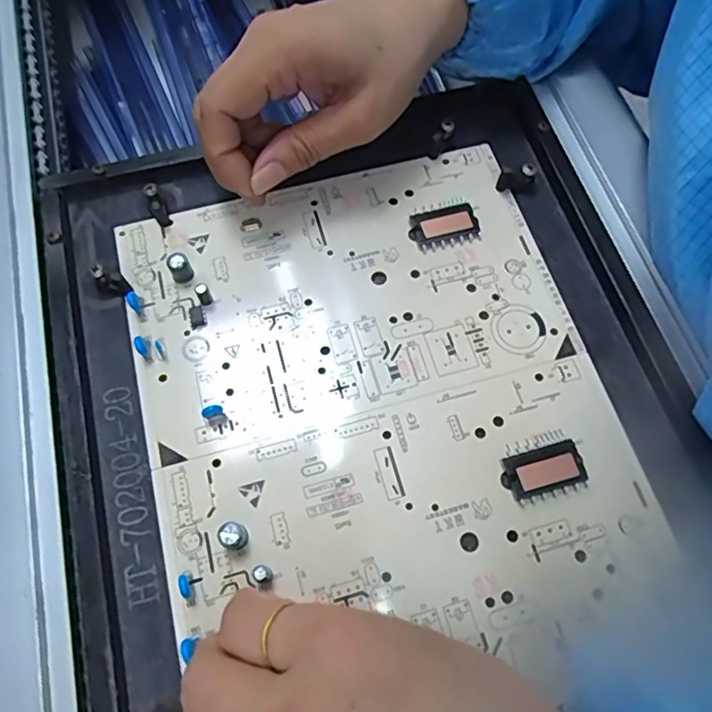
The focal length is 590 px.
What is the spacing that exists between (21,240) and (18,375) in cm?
7.5

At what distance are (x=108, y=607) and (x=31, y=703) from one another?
0.04 metres

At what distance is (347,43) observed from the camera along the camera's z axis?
0.26 meters

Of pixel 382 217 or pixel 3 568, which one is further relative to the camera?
pixel 382 217

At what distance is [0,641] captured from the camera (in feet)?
0.75

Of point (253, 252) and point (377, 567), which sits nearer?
point (377, 567)

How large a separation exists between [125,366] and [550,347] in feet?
0.66

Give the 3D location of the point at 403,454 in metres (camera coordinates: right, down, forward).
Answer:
(0.021, 0.044, 0.260)

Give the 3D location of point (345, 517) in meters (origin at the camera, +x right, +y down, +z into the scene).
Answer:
(-0.005, 0.069, 0.250)

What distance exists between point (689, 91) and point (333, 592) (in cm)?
24.4

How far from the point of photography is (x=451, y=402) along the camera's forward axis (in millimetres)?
270

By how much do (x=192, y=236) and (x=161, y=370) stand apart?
0.08 metres

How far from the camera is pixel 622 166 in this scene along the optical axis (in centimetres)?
31.6

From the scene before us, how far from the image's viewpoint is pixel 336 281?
29.5 cm

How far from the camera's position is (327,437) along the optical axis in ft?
0.86

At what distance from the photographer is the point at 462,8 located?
281 millimetres

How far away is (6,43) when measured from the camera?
35.3 cm

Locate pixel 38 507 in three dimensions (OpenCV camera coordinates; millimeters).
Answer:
(-131, 62, 241)

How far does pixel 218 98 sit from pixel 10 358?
0.15 metres

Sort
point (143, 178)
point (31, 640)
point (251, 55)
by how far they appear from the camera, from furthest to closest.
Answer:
point (143, 178), point (251, 55), point (31, 640)

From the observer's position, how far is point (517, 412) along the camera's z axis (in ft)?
0.88

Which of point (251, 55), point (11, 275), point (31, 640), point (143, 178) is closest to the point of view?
point (31, 640)

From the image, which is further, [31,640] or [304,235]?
[304,235]
